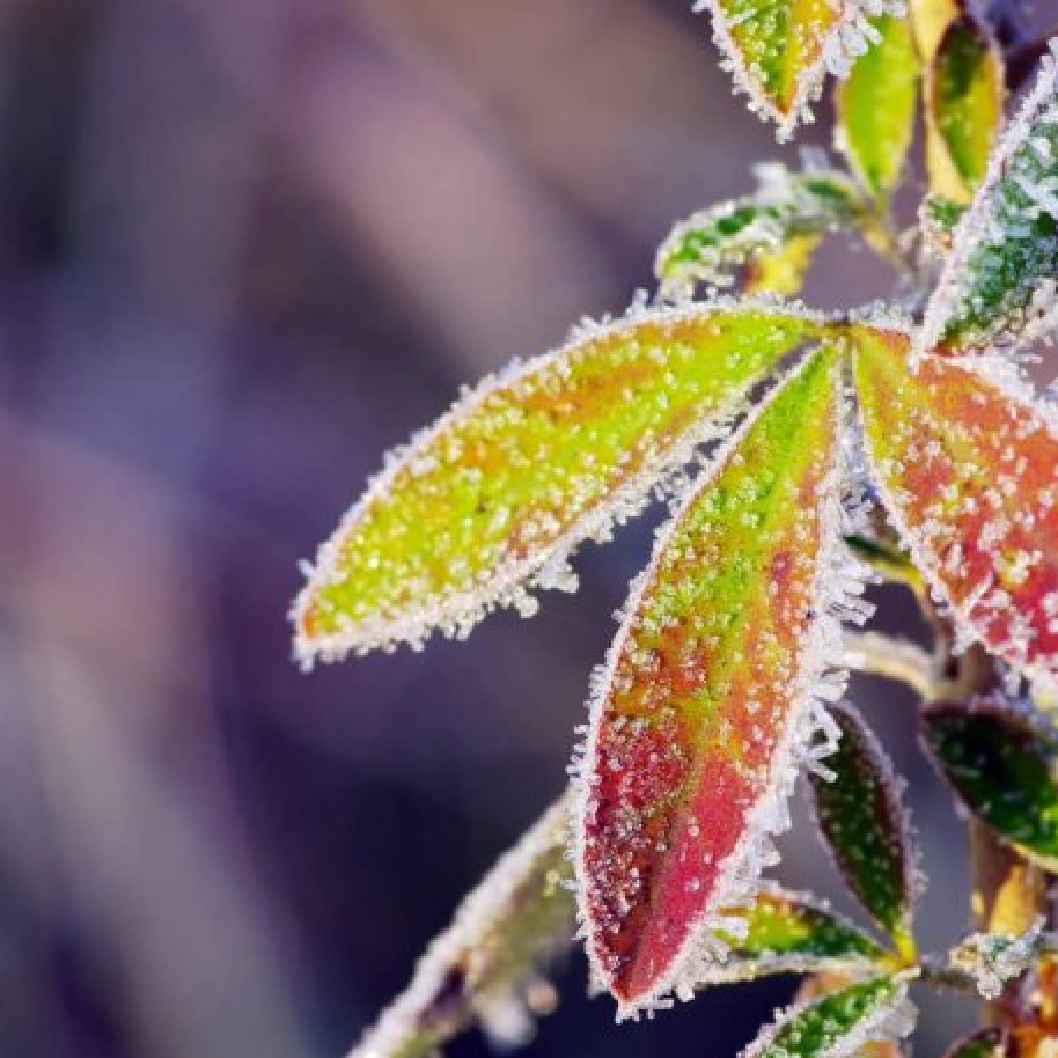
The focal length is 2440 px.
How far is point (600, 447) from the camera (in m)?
0.09
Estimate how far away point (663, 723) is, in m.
0.09
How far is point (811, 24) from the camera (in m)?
0.08
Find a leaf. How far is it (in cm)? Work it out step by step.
Pixel: (711, 693)
Edges: (623, 1012), (818, 350)
Apparent size = √((818 − 623)² + (1012 − 350)²) = 690 px
Actual size ≈ 2.4 cm
Distance from the camera = focal length × actual size ÷ apparent size = 2440 × 2.4 ÷ 690 = 8.5 cm
